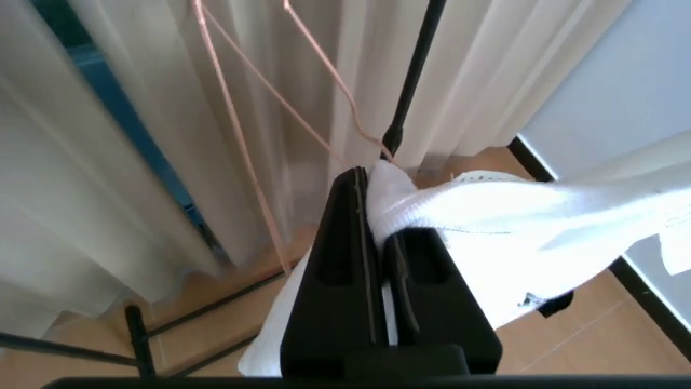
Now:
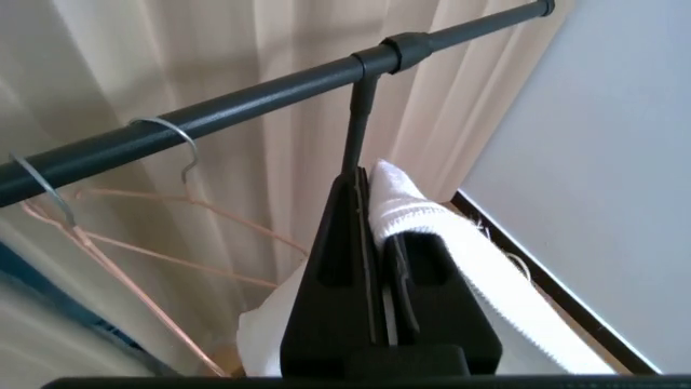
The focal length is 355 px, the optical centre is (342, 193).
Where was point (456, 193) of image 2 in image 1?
[514, 138]
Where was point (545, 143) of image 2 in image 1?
[628, 85]
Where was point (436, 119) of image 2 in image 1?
[511, 41]
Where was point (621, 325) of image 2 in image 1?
[671, 292]
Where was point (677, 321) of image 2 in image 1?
out of view
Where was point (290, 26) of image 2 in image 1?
out of view
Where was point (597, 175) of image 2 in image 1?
[684, 124]
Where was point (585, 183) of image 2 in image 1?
[666, 133]
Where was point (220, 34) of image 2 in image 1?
out of view
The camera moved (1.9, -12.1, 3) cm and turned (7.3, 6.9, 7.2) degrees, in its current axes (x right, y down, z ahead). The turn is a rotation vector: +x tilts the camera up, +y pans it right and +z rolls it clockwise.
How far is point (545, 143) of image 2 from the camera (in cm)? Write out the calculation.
In image 1: (628, 85)
Lens distortion: small
With the camera's turn undone = (628, 85) rotated by (-7.3, -6.9, -7.2) degrees = (545, 111)
Shift in y = 111 - 143 = -32 px
Pixels from centre = 111 - 193 = -82 px
Depth = (focal length * move down - pixels from centre * move ahead) / shift = (355 * (-12.1) - (-82) * 3) / (-32) = (-4295.5 - (-246)) / (-32) = -4049.5 / (-32) = 126.5 cm
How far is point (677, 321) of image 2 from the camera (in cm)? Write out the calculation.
In image 1: out of view, so can't triangulate
Estimated depth ≈ 116.5 cm
